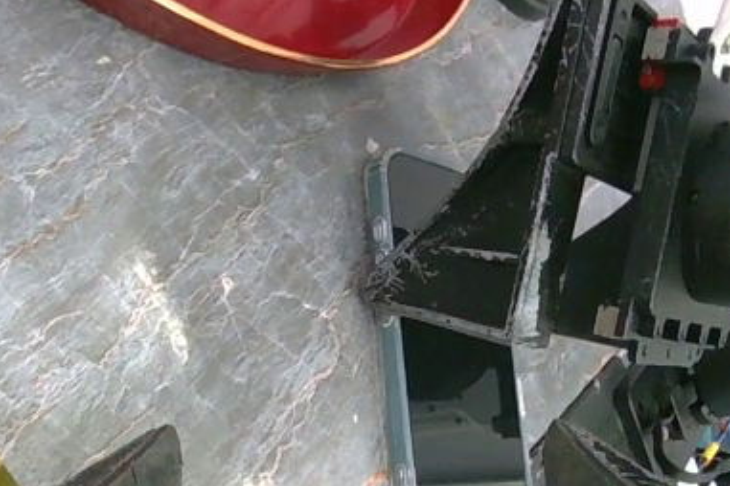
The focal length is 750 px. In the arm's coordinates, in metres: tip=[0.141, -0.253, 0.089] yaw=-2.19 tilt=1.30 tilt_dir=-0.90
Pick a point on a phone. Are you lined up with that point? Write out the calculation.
Phone: at (464, 473)
Going straight down, the gripper lands at: (152, 484)
Gap right in the picture ≈ 0.126 m
Gap up in the picture ≈ 0.015 m
Picture right, in the arm's axes = (cos(yaw), sin(yaw)) = (cos(-2.19), sin(-2.19)) = (-0.580, -0.814)
Picture up, in the arm's axes = (-sin(yaw), cos(yaw)) = (0.814, -0.580)
Move = gap right * picture right + gap up * picture up = 0.126 * (-0.580, -0.814) + 0.015 * (0.814, -0.580) = (-0.061, -0.111) m
Goal = tip + move = (0.141, -0.253) + (-0.061, -0.111) = (0.080, -0.364) m
Length of the move = sqrt((-0.061)^2 + (-0.111)^2) = 0.127 m
Lined up (within 0.02 m)? 0.127 >= 0.02, so no
